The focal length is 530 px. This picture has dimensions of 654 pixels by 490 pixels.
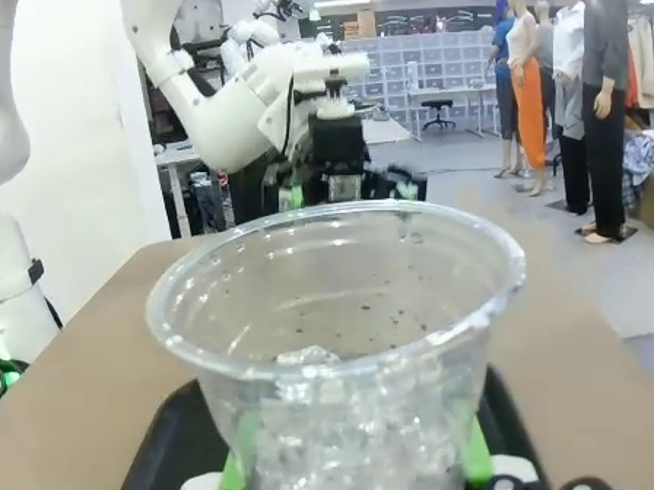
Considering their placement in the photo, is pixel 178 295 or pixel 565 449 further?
pixel 565 449

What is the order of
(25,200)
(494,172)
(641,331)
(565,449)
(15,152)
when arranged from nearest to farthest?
(565,449)
(15,152)
(25,200)
(641,331)
(494,172)

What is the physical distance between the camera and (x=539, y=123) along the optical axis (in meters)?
3.69

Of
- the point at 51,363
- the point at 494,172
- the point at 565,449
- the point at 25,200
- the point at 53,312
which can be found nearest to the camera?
the point at 565,449

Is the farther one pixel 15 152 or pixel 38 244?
pixel 38 244

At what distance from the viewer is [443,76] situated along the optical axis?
18.140 feet

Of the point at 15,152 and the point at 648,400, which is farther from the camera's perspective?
the point at 15,152

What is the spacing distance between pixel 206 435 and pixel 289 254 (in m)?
0.28

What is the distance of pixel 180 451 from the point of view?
1.153 feet

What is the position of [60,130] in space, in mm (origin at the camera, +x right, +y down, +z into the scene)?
(-888, -391, 1569)

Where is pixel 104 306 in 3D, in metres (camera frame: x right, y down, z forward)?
(-0.282, 0.077, 0.618)

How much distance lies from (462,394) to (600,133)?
308.5 centimetres

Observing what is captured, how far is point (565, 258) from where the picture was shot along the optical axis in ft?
9.09

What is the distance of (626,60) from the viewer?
2.44m

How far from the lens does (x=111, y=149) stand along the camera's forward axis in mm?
1596

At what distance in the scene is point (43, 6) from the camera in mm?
1432

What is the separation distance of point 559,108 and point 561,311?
127.18 inches

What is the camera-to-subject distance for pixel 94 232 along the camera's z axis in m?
1.69

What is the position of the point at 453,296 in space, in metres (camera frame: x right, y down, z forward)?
(0.032, 0.013, 0.129)

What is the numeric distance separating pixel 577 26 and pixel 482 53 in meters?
2.67

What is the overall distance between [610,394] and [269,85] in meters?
0.46

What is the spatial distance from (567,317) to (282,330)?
0.40 metres

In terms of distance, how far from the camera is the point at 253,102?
57.5cm
